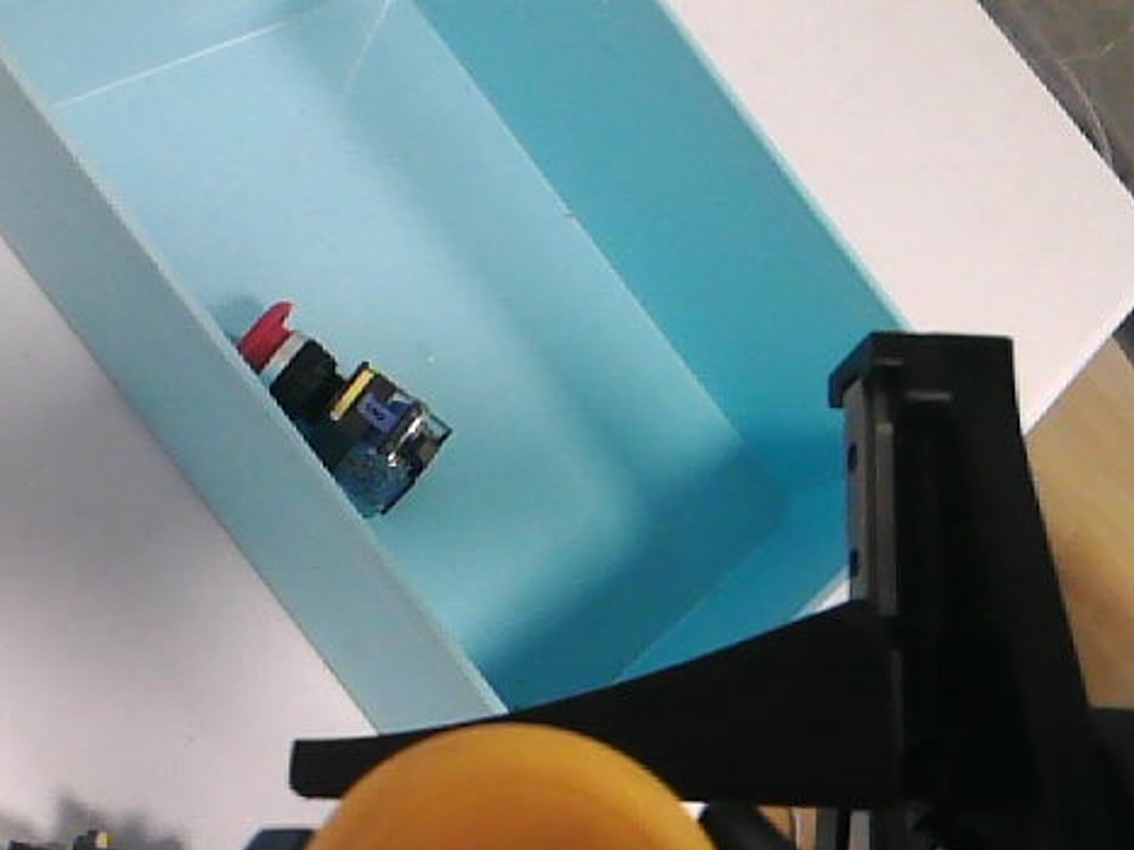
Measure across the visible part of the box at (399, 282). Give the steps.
Physical size ≈ 24.8 cm
Endpoints: (173, 452), (701, 55)
Size in the image = √((701 - 173)² + (452 - 55)²) = 661 px
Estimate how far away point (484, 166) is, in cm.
51.1
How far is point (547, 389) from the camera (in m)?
0.494
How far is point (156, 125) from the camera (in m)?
0.448
